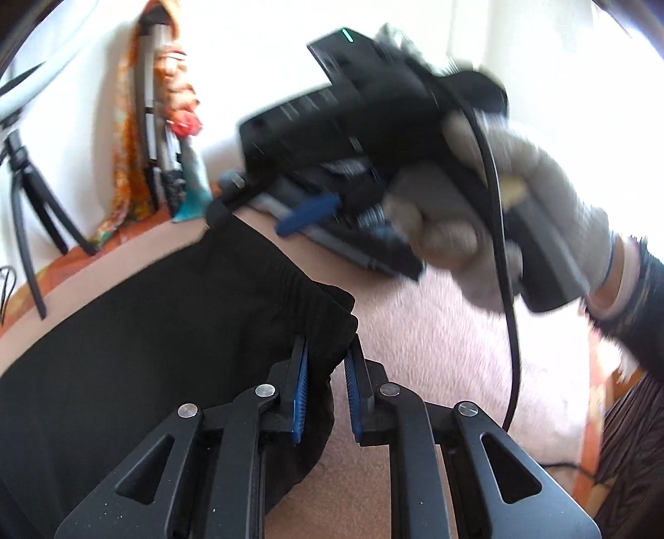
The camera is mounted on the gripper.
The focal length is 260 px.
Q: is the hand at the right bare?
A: No, it's wearing a light grey glove.
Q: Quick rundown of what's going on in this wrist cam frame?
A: A gripper with two dark jaws and blue inner pads is at a piece of black fabric lying on a pinkish, fuzzy surface. Above it, a gloved hand holds a black handheld device with a cable and a small green light. A black tripod leg assembly and some orange patterned cloth are in the background against a white wall.
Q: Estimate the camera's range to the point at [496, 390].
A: around 153 millimetres
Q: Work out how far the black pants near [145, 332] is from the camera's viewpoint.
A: around 151 millimetres
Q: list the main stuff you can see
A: Black fabric, gripper jaws, gloved hand, black cabled device, tripod, pinkish surface, orange patterned cloth
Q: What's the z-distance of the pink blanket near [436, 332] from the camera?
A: around 195 millimetres
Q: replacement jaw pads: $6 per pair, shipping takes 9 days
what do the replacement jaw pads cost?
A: $6 per pair
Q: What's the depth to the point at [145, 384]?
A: around 121 millimetres
